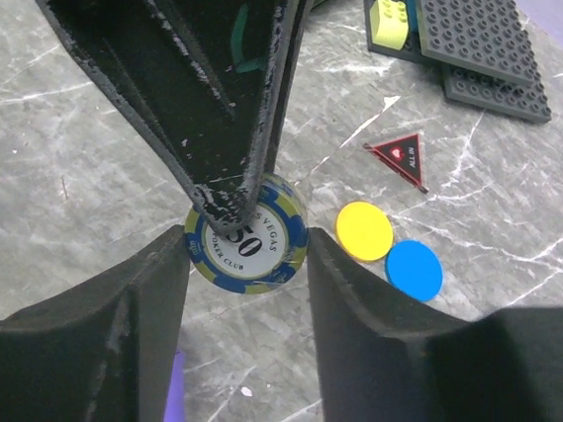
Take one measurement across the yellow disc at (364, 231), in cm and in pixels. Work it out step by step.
Actual span: about 5.0 cm
Endpoints: (342, 209), (386, 253)
Span in pixels = sqrt((386 - 342)^2 + (253 - 209)^2) = 62 px
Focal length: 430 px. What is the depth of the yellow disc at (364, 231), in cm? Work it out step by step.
Distance = focal length * actual span / span in pixels = 430 * 5.0 / 62 = 34.7 cm
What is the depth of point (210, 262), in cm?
14.1
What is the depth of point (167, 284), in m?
0.115
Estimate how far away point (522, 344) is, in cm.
3.2
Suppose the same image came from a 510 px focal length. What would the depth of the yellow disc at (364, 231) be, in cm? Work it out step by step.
Distance = focal length * actual span / span in pixels = 510 * 5.0 / 62 = 41.1 cm
